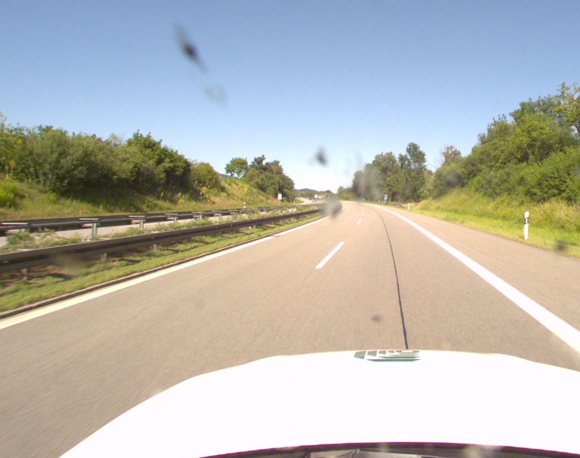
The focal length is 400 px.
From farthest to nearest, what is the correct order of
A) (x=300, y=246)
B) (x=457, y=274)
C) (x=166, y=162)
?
1. (x=166, y=162)
2. (x=300, y=246)
3. (x=457, y=274)

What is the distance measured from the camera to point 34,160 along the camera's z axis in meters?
33.8

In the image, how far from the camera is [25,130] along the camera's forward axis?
34231mm

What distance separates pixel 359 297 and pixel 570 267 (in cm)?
486

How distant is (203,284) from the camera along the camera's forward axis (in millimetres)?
8439

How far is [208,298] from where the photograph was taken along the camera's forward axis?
7.18m

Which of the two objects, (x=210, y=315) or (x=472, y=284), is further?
(x=472, y=284)

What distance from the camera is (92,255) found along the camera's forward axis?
9283 mm

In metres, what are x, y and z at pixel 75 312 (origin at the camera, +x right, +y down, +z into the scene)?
(-2.99, 1.18, 6.89)

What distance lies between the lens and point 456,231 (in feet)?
58.5

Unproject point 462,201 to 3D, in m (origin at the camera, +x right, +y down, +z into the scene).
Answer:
(20.24, -3.06, 43.61)

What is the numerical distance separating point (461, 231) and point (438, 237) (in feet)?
10.6

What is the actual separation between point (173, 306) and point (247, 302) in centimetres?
108

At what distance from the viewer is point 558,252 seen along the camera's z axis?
374 inches

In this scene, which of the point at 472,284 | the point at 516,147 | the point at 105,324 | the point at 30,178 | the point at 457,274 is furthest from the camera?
the point at 516,147

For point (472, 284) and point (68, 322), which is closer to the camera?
point (68, 322)

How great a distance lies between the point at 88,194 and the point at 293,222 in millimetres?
20637

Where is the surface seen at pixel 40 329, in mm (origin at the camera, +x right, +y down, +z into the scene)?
(-2987, 1218, 6020)

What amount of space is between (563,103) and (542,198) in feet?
24.8

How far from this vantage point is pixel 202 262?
11.6 meters

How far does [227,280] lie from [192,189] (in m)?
54.2

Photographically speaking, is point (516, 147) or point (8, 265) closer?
point (8, 265)

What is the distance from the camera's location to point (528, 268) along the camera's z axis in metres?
7.71
